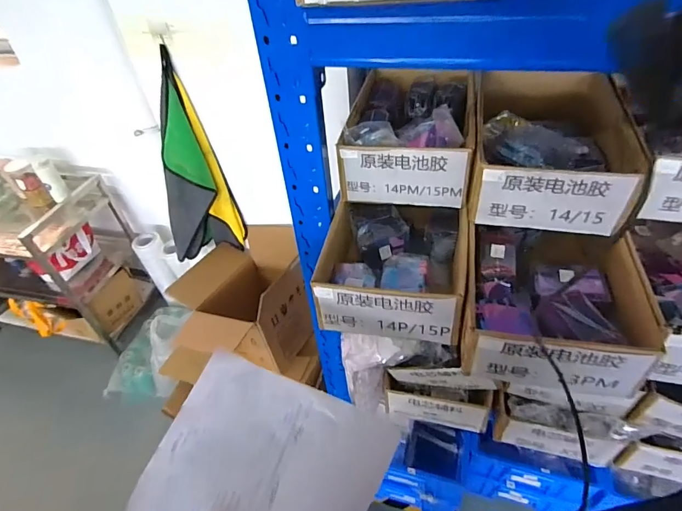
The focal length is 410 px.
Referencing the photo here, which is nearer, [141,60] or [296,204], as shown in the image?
[296,204]

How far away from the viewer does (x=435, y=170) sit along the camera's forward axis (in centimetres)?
66.1

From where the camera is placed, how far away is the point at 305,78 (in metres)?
0.54

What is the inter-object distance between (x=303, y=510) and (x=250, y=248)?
106.9 centimetres

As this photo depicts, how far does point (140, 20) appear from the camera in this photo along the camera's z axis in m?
1.10

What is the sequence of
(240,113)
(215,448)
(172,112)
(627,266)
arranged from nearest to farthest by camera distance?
1. (215,448)
2. (627,266)
3. (172,112)
4. (240,113)

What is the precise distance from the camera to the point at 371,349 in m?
0.81

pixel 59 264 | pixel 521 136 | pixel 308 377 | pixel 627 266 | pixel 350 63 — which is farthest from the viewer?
pixel 59 264

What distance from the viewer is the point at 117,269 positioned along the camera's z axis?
1.80 m

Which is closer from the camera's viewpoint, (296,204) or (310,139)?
(310,139)

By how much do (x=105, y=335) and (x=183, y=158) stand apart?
1087 millimetres

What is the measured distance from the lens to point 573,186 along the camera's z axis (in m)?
0.58

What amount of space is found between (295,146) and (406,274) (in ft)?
0.89

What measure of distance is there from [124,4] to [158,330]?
3.299 feet

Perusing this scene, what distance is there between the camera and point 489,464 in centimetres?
108.5

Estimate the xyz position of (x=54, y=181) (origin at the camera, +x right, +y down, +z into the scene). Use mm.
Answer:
(-1128, -292, 1605)

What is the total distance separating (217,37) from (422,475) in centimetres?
139.7

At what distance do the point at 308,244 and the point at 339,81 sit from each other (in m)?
0.44

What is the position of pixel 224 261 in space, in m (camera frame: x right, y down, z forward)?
(-0.402, 0.020, 1.407)

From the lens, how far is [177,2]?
113.6 cm

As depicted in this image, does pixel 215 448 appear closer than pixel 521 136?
Yes

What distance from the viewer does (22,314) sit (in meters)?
1.76

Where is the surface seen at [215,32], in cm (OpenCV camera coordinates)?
(-38.1, -68.0, 124.2)
